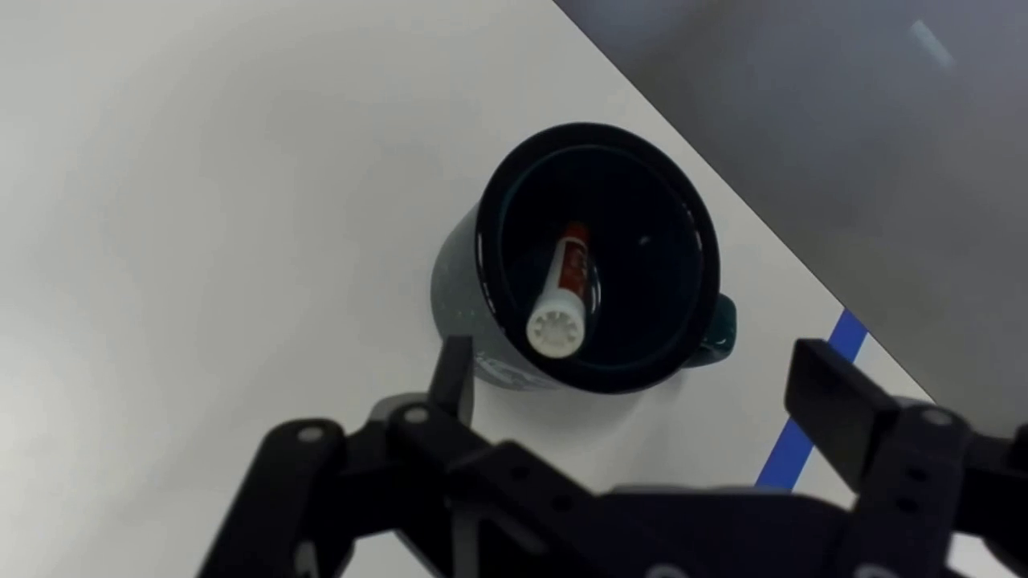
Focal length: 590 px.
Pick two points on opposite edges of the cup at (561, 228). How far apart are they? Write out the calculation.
Real span ≈ 9.6 cm
Opposite edges: (536, 134), (606, 393)
Span in pixels = √((606 − 536)² + (393 − 134)²) = 268 px
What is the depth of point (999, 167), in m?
0.835
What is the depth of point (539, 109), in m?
0.327
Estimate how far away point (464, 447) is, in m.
0.100
